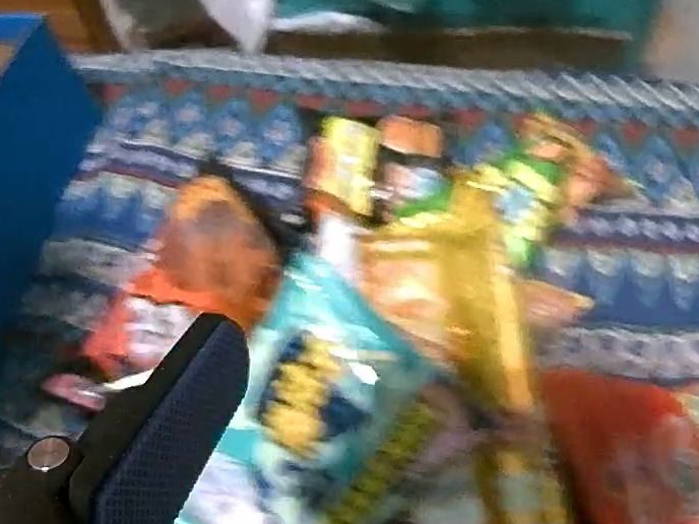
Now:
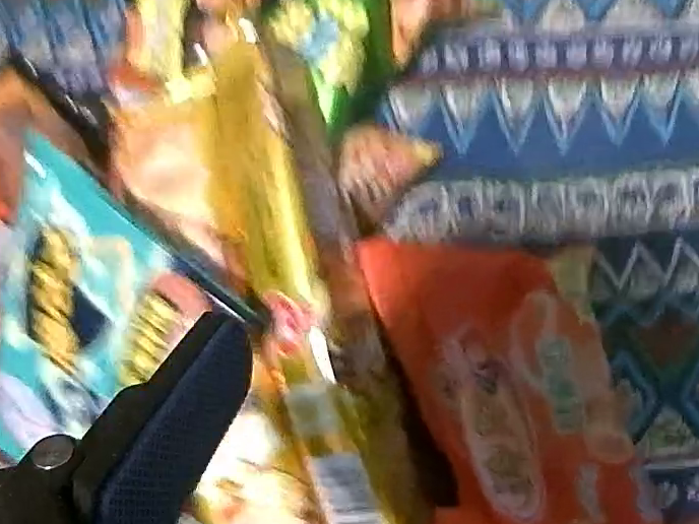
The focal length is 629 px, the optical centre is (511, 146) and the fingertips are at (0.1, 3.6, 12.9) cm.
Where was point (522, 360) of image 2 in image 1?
[662, 464]
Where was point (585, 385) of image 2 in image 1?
out of view
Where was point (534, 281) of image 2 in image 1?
[669, 407]
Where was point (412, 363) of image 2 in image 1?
[583, 461]
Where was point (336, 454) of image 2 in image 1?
out of view
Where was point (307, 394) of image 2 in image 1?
[516, 481]
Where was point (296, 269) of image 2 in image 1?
[518, 387]
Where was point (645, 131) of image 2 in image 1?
out of view
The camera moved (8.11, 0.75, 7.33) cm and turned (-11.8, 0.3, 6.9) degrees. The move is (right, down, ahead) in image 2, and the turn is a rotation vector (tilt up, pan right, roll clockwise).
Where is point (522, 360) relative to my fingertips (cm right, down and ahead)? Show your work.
Match in image 1: (662, 464)
Lens distortion: too large to triangulate
Depth ≈ 21.2 cm
Right of the camera ≈ 0.4 cm
Down from the camera ≈ 7.5 cm
From the fingertips = (right, down, depth) − fingertips = (0.4, 7.5, 21.2) − (0.1, 3.6, 12.9) = (0.3, 3.9, 8.3) cm
Between the fingers? no
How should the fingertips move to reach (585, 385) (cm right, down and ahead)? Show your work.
Match in image 1: out of view, so can't triangulate
Depth ≈ 21.4 cm
Right of the camera ≈ 2.7 cm
Down from the camera ≈ 8.6 cm
From the fingertips = (right, down, depth) − fingertips = (2.7, 8.6, 21.4) − (0.1, 3.6, 12.9) = (2.6, 5.0, 8.5) cm
Between the fingers? no
